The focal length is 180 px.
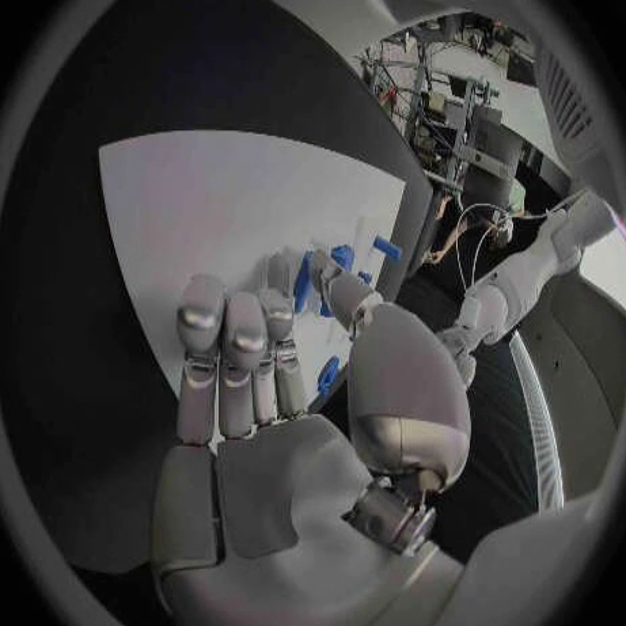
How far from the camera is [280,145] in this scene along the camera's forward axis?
9.8cm

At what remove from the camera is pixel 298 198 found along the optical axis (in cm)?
12.9

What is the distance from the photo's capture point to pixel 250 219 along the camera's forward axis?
0.108 m

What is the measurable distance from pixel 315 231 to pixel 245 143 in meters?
0.091

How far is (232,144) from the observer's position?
0.078 metres

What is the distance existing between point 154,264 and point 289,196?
0.097m

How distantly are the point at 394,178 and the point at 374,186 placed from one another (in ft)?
0.243

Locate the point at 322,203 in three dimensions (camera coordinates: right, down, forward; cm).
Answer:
(0.9, -7.8, 15.0)

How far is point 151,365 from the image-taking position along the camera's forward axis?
9.5 cm

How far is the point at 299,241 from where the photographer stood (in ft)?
0.495

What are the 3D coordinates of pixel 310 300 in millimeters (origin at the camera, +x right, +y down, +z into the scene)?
(-3, -10, 196)

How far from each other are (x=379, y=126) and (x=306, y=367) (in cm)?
28.7

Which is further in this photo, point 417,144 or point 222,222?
point 417,144

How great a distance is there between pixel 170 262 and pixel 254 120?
8.1 centimetres

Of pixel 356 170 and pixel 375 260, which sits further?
pixel 375 260

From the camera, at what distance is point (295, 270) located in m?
0.163

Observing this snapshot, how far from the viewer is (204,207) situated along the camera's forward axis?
8.3 cm

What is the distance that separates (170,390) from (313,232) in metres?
0.163

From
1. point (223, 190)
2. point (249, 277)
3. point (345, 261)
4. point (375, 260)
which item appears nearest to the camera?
point (223, 190)

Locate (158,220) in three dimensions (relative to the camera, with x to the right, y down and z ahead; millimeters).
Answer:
(-77, -37, 66)

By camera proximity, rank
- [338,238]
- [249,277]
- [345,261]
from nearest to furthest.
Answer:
[249,277] < [345,261] < [338,238]

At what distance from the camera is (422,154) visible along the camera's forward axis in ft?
3.026
